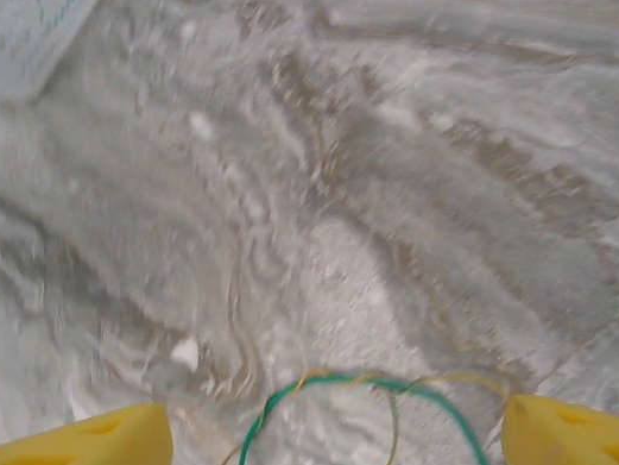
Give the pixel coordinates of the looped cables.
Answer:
(353, 447)

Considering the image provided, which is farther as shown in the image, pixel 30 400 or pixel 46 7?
pixel 46 7

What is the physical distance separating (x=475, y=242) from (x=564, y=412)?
21.5 centimetres

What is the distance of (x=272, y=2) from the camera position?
0.415m

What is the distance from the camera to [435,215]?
0.978 ft

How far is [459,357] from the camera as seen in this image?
0.260 metres

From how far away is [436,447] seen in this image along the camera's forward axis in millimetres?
244

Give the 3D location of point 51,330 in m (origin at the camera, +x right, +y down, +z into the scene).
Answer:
(-0.181, 0.069, 0.332)

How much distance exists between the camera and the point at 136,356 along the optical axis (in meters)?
0.308

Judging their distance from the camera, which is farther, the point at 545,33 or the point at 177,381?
the point at 545,33

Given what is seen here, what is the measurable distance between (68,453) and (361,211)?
0.255 meters

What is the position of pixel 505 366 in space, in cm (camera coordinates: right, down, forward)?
(11.0, 7.5, 25.2)

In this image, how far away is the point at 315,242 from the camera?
31.1cm

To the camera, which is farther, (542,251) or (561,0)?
(561,0)

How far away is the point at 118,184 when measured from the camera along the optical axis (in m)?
0.371

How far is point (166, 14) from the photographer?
0.440 m

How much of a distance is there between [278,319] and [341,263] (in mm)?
54

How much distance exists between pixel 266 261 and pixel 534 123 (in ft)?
0.667
